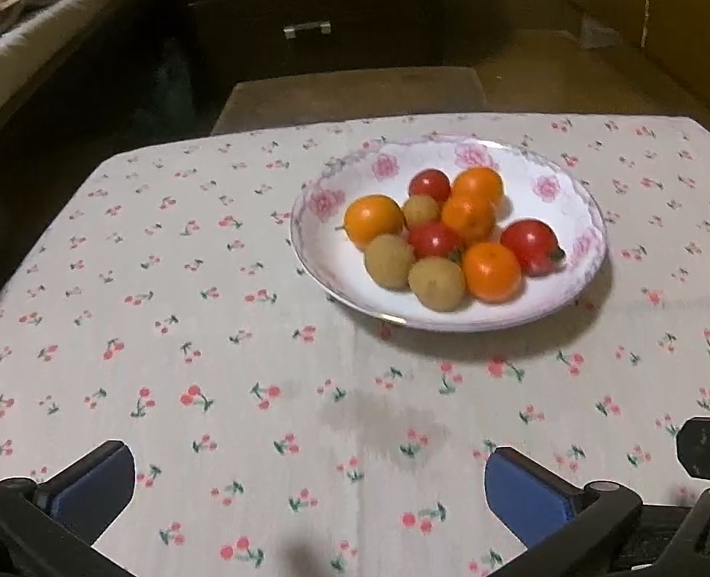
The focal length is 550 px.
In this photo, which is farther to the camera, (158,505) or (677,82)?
(677,82)

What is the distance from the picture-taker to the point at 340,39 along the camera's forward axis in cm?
106.4

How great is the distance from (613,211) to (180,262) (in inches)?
12.19

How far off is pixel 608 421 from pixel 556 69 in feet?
4.005

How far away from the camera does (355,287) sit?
1.019 feet

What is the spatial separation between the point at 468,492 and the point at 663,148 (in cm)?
36.1

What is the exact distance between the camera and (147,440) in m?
0.258

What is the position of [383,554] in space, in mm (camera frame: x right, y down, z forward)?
(13, 112, 212)

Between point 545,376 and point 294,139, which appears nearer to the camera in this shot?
point 545,376

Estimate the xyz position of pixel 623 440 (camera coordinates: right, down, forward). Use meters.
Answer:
(0.133, 0.072, 0.238)

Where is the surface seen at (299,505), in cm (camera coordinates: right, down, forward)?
(-2.4, 9.7, 23.1)

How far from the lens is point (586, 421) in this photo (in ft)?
0.815

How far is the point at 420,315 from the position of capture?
298mm

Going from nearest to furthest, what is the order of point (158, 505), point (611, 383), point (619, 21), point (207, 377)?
point (158, 505) < point (611, 383) < point (207, 377) < point (619, 21)

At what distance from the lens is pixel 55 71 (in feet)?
1.821

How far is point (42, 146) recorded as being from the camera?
51.5 centimetres

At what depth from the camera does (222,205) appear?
40.9cm

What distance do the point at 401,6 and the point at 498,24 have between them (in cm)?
54.6

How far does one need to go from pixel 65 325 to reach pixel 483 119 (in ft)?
1.217

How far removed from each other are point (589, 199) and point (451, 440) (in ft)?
0.580

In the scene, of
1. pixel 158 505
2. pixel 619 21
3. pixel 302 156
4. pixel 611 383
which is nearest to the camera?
pixel 158 505

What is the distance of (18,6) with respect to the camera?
488 mm

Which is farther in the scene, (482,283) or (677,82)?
(677,82)
